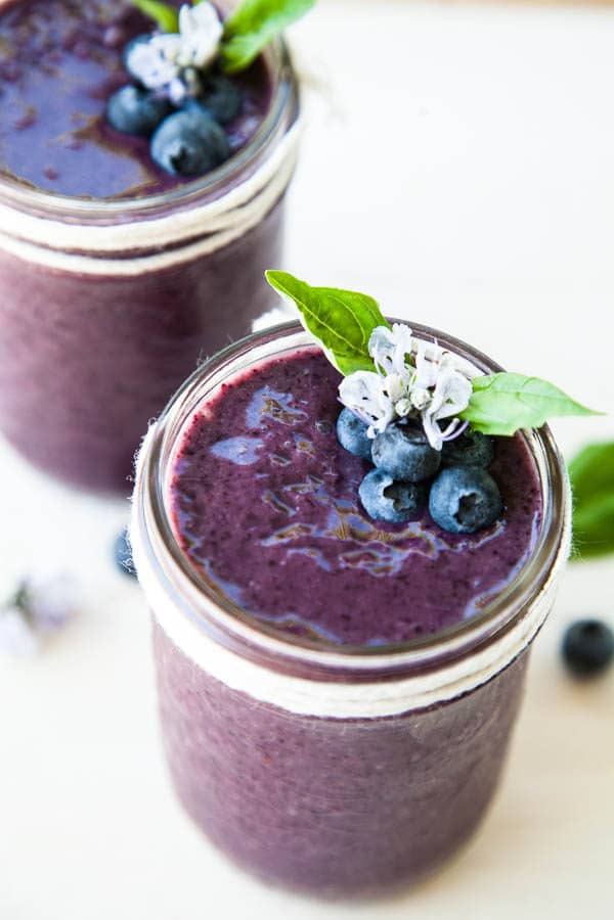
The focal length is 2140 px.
greater camera distance (the basil leaf @ column 516, row 404, the blueberry @ column 189, row 142) = blueberry
nearer item, the glass jar @ column 333, row 711 vs the spot at pixel column 61, row 757 = glass jar @ column 333, row 711
camera-to-jar rim @ column 300, row 647 distance (inches) = 14.8
Euclidean the basil leaf @ column 516, row 404–the glass jar @ column 333, row 711 (inches) = 2.6
the spot at pixel column 498, row 42 z distance from camera (inches) = 23.8
farther from camera (the spot at pixel column 353, row 662 vs the spot at pixel column 6, row 320) = spot at pixel column 6, row 320
distance between the jar rim @ column 300, row 647 and the blueberry @ column 189, row 142 (inches) = 5.4
